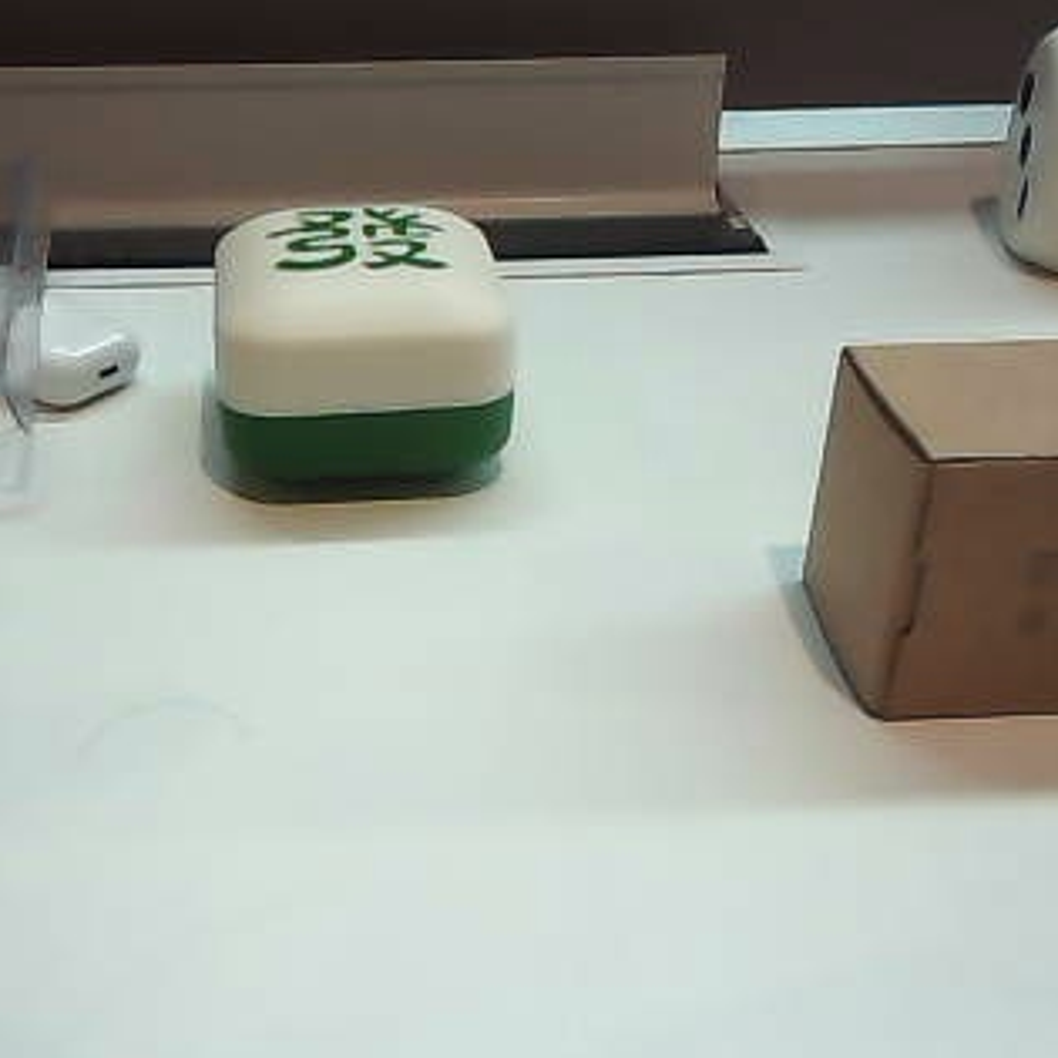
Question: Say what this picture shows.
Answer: It shows a white surface with a rounded cream and green object, a brown cardboard box, a white earbud and part of a white object with dark marks.

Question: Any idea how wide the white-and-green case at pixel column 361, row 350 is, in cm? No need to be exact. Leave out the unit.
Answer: 8

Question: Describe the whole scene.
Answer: A rounded cream and green object with green markings on top sits on a white surface, with a white earbud to its left and a brown cardboard box to its right. Behind them is a brownish panel along the back edge, and a white object with dark marks is cut off at the right. Something clear and blurry shows at the left edge.

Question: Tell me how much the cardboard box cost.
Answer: The photo can't show what the cardboard box cost, so I can't tell.

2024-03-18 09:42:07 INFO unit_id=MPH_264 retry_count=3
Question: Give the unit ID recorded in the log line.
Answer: The unit ID in the log line is MPH_264.

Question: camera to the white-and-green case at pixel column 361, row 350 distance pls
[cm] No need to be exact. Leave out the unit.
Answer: 42

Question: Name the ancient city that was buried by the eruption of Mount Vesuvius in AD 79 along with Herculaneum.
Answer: Pompeii

